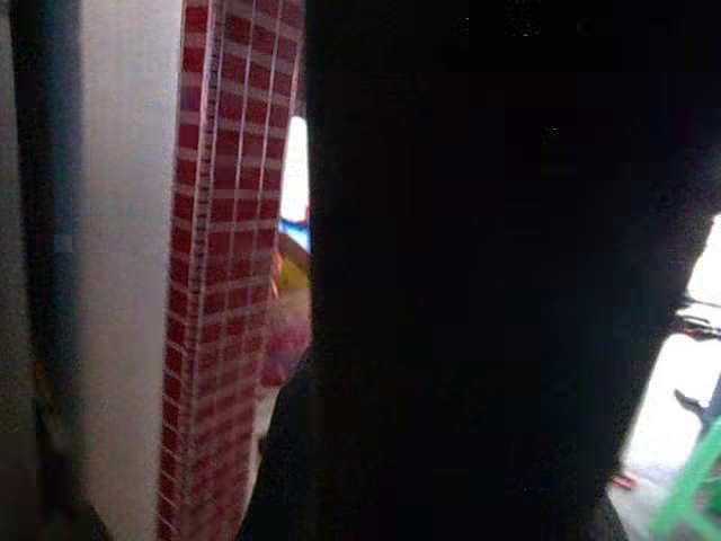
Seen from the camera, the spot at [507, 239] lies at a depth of 5.2 centimetres.
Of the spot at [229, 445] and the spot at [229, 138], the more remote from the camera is the spot at [229, 445].
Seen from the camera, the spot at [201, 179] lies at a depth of 61.9 centimetres.
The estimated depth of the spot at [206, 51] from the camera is 57.6 centimetres.
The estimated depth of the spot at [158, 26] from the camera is 65.3 centimetres.
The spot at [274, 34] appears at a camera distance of 63.9 centimetres.
